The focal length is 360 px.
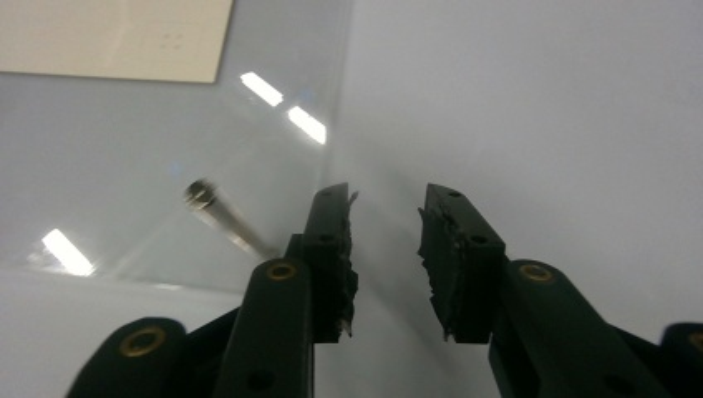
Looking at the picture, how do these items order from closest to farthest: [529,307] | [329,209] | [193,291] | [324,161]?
[529,307]
[329,209]
[193,291]
[324,161]

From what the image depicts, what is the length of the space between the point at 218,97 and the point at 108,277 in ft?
0.28

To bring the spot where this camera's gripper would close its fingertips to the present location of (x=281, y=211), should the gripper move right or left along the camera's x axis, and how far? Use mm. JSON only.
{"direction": "left", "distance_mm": 37}

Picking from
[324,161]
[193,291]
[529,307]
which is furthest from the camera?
[324,161]

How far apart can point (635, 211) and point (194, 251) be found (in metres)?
0.18

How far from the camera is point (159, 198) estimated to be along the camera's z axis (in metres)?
0.14

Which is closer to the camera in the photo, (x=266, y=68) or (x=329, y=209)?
(x=329, y=209)

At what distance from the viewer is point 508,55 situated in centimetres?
17.6

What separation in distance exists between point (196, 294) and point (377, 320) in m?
0.07

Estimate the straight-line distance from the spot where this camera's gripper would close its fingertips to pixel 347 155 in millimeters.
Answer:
50

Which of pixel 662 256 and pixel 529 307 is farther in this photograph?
pixel 662 256

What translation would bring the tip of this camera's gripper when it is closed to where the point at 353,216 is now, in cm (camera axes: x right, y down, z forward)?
(-0.8, 0.1, 3.2)

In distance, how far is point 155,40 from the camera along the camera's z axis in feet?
0.57

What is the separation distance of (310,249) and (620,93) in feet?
0.58

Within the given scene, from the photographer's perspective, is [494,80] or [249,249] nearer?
[249,249]

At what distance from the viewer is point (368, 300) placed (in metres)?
0.13

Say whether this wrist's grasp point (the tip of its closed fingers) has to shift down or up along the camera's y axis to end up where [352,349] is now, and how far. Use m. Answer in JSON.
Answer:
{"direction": "down", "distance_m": 0.047}

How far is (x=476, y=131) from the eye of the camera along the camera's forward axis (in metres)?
0.16

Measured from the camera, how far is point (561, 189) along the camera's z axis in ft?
0.49

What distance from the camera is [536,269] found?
0.07 metres

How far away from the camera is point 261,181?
0.15 meters

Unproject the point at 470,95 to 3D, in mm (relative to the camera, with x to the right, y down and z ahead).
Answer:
(55, -48, 166)

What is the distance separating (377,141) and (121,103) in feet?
0.38

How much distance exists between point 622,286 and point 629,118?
79mm

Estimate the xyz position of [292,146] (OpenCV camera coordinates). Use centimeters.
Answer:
(-2.5, -2.2, 15.4)

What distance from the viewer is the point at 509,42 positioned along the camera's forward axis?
7.03 inches

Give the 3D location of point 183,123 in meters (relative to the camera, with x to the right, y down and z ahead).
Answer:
(-0.073, -0.033, 0.157)
